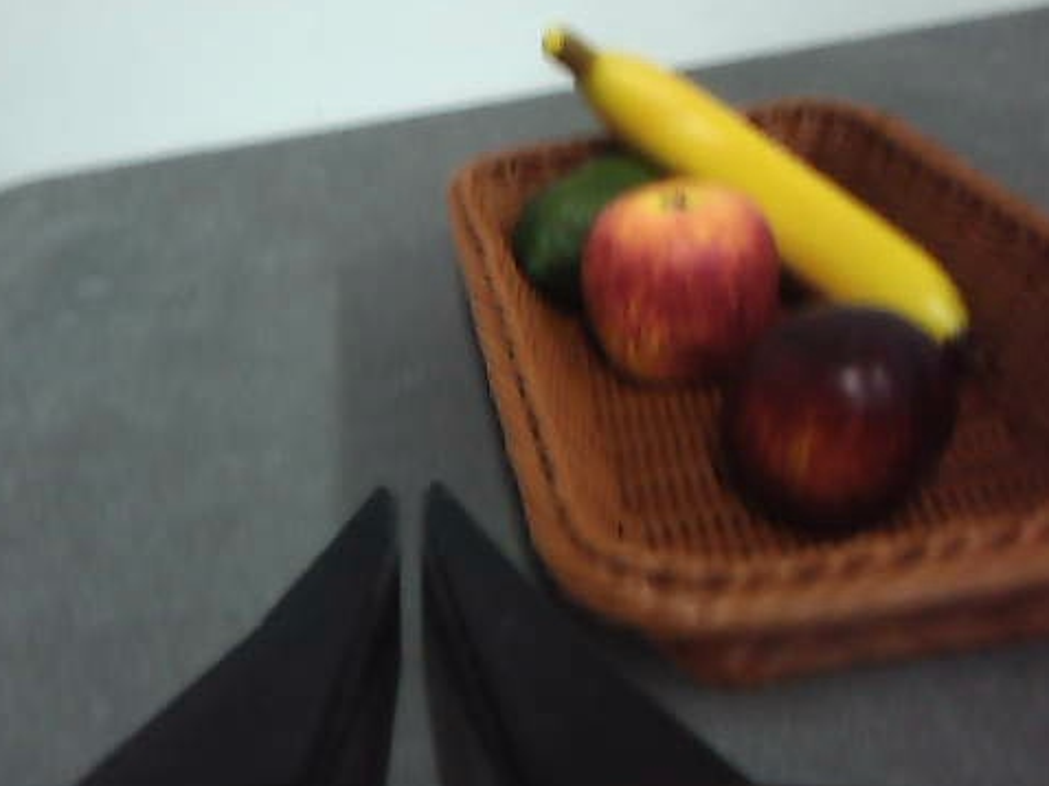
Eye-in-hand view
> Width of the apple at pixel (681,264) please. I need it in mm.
66
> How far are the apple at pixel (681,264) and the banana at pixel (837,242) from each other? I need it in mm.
75
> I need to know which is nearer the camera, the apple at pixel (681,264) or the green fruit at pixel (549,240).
apple
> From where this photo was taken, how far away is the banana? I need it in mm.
366
